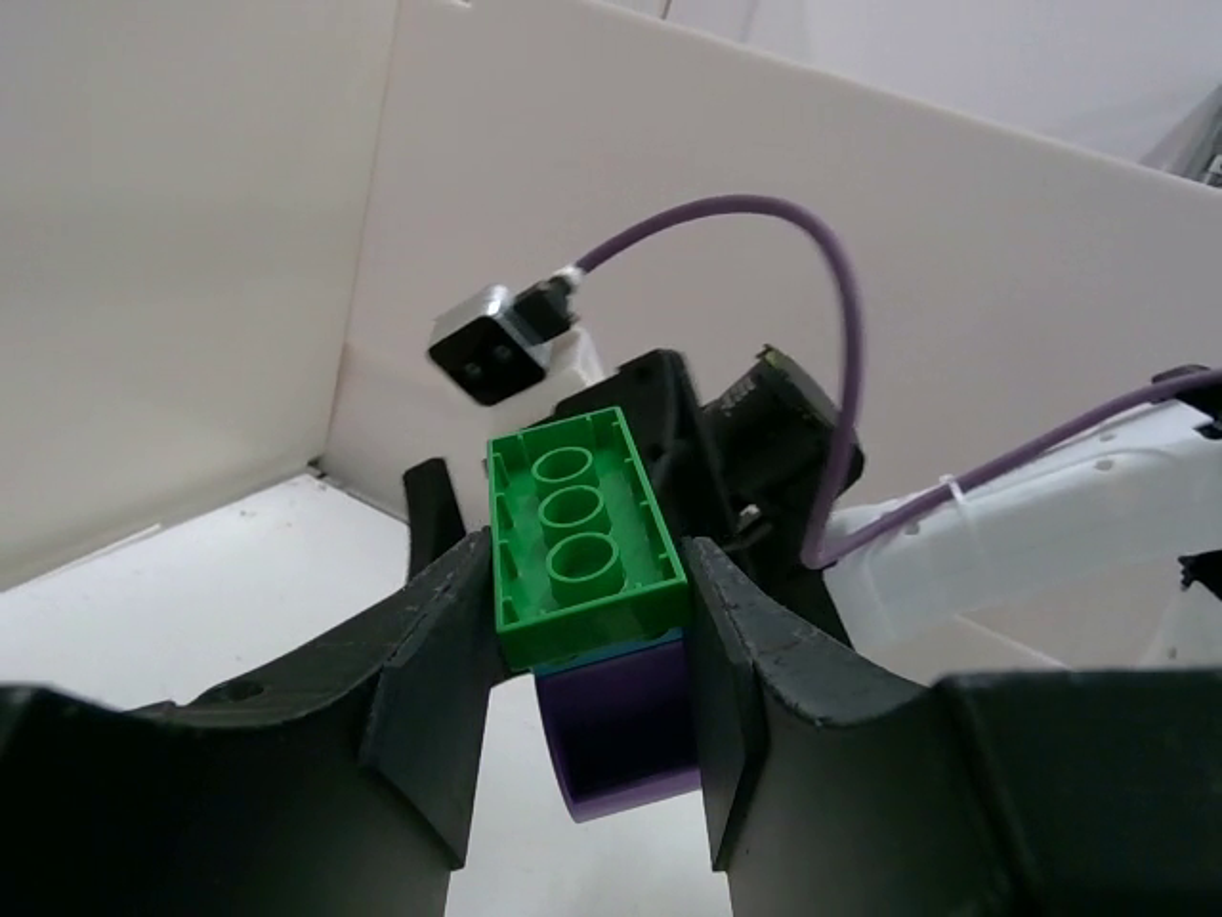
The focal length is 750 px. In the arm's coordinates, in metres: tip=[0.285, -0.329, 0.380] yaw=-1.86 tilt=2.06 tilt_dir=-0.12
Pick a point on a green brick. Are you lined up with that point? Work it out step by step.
Green brick: pixel (587, 564)
Where the gripper would land, going straight down: (587, 550)
Gap right in the image ~ 0.000 m
Gap up in the image ~ -0.013 m
Image right, in the arm's axes = (cos(yaw), sin(yaw)) = (cos(-1.86), sin(-1.86)) = (-0.285, -0.958)
Image up, in the arm's axes = (-sin(yaw), cos(yaw)) = (0.958, -0.285)
Move = gap right * image right + gap up * image up = 0.000 * (-0.285, -0.958) + (-0.013) * (0.958, -0.285) = (-0.012, 0.004) m
Goal = tip + move = (0.285, -0.329) + (-0.012, 0.004) = (0.273, -0.325) m
Length of the move = sqrt((-0.012)**2 + 0.004**2) = 0.013 m
Lined up (within 0.02 m)? 0.013 < 0.02, so yes
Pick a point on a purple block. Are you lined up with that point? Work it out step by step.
Purple block: pixel (617, 715)
Where the gripper would land, going straight down: (587, 550)
Gap right in the image ~ 0.014 m
Gap up in the image ~ -0.012 m
Image right, in the arm's axes = (cos(yaw), sin(yaw)) = (cos(-1.86), sin(-1.86)) = (-0.285, -0.958)
Image up, in the arm's axes = (-sin(yaw), cos(yaw)) = (0.958, -0.285)
Move = gap right * image right + gap up * image up = 0.014 * (-0.285, -0.958) + (-0.012) * (0.958, -0.285) = (-0.015, -0.010) m
Goal = tip + move = (0.285, -0.329) + (-0.015, -0.010) = (0.270, -0.339) m
Length of the move = sqrt((-0.015)**2 + (-0.010)**2) = 0.018 m
Lined up (within 0.02 m)? 0.018 < 0.02, so yes
